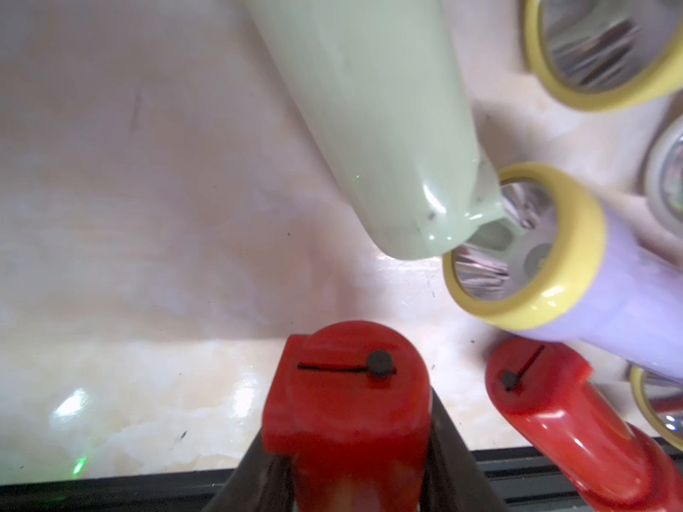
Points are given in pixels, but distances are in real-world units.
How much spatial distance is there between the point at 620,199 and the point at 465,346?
0.08 m

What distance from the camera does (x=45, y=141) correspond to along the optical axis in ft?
0.26

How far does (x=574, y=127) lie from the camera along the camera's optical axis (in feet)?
0.31

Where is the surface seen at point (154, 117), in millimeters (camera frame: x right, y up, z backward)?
(-52, 36, -80)

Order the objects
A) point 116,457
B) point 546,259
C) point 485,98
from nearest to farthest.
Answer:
point 546,259 < point 485,98 < point 116,457

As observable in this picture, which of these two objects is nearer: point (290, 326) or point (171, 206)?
point (171, 206)

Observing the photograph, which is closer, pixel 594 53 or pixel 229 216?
pixel 594 53

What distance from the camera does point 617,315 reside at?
7.8 cm

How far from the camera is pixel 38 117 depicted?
78mm

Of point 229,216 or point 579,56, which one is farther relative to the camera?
point 229,216

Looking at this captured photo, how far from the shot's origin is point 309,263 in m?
0.10

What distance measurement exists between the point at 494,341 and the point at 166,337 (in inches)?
5.51

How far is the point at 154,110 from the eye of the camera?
80 mm

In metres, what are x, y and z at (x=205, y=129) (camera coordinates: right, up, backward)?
(-0.039, 0.034, -0.083)

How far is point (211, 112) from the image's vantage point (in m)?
0.08

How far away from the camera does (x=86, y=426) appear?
0.410ft

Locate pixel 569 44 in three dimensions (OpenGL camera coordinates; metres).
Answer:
(0.058, 0.050, -0.068)

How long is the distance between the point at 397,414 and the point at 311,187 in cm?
6.5

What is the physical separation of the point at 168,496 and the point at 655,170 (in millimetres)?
253

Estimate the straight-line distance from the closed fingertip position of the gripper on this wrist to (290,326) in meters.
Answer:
0.04

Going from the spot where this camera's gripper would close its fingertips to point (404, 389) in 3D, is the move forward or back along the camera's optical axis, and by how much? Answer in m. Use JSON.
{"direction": "back", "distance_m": 0.034}

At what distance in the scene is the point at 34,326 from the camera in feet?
0.34

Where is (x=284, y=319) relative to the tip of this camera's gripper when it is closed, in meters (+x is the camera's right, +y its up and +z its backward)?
(-0.026, 0.024, -0.017)

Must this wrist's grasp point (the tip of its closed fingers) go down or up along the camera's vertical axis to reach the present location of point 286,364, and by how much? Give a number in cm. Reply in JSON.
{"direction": "up", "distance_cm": 2.4}

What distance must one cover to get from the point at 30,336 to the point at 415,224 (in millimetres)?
136

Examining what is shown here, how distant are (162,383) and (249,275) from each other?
60 mm

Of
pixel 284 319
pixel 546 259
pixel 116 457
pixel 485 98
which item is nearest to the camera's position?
pixel 546 259
